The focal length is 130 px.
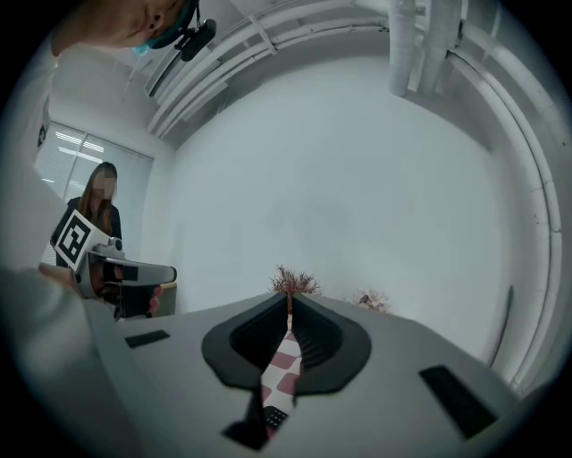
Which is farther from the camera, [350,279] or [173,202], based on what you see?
[173,202]

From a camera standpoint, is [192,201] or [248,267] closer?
[248,267]

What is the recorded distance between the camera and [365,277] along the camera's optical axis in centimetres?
51.5

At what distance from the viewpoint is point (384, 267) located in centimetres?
48.9

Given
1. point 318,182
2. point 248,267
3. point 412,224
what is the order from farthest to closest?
point 248,267, point 318,182, point 412,224

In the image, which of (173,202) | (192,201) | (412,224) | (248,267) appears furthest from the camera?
(173,202)

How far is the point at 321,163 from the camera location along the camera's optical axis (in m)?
0.65

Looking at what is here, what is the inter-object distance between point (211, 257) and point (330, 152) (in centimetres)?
103.4

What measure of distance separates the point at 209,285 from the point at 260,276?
0.51 m

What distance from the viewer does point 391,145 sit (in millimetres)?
512

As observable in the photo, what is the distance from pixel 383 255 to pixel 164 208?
2286mm

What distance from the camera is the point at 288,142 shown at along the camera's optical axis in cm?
74.7

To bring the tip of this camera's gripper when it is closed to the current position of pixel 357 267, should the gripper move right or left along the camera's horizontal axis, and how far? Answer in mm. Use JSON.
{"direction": "right", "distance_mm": 306}

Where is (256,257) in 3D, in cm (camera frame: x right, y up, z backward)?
(-18.0, -17.0, -74.4)

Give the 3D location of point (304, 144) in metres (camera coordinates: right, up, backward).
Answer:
(0.090, 0.474, -0.703)

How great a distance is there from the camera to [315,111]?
2.294 feet

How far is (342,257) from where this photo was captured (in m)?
0.57

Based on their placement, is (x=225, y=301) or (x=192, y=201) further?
(x=192, y=201)

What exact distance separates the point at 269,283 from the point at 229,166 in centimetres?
87.6

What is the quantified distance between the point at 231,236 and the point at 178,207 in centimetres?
95.3

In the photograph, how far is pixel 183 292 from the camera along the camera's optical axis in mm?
1059

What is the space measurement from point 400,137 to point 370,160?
233 millimetres

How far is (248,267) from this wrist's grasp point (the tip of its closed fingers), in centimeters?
72.2

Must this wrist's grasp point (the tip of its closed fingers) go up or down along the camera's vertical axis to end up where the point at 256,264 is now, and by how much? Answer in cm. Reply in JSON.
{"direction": "down", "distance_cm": 15.9}

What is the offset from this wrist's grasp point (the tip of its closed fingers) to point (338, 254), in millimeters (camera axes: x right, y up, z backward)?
(227, -69, -469)

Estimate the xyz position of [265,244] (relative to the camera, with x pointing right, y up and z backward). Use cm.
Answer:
(-12.5, -9.6, -73.0)

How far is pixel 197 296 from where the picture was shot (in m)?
0.96
